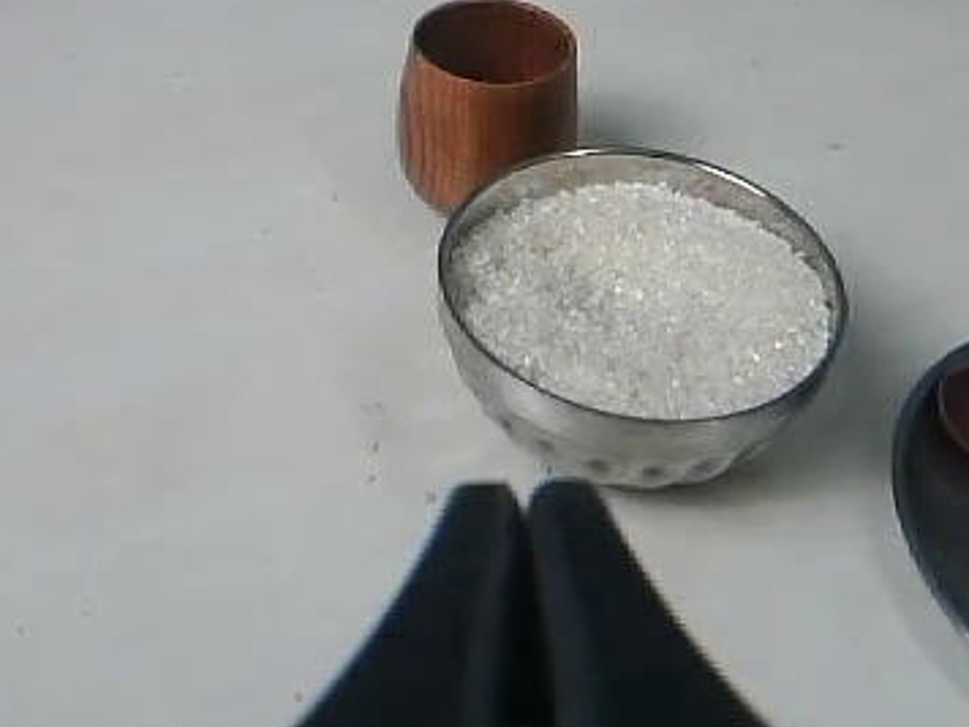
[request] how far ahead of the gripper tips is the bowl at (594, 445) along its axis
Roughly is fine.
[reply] 27cm
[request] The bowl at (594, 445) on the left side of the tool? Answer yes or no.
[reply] no
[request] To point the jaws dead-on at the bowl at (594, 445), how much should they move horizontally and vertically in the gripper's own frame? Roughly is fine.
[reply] 3cm right; 14cm down
